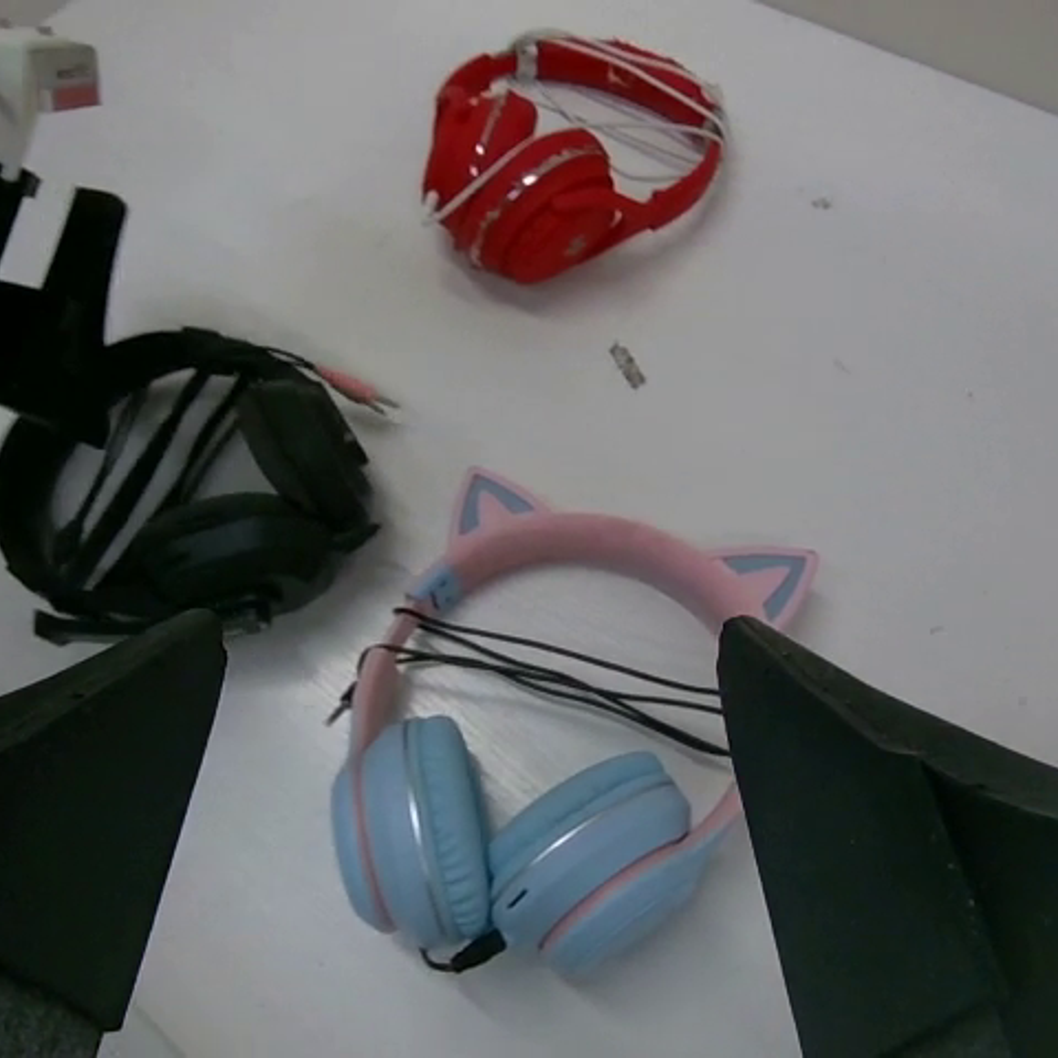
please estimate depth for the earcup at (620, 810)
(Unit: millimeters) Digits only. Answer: 307
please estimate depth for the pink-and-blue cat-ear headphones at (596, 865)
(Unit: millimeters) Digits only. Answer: 297
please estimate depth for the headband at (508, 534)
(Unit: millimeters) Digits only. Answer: 412
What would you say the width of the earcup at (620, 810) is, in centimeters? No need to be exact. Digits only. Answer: 3
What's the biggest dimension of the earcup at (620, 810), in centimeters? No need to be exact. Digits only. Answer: 8
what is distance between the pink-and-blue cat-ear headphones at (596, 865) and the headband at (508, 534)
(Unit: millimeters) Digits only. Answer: 163
